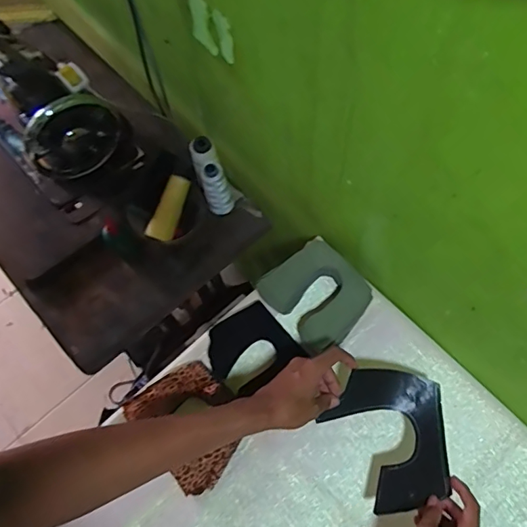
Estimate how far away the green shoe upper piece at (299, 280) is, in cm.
73.8
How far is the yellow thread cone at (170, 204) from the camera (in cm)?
77.2
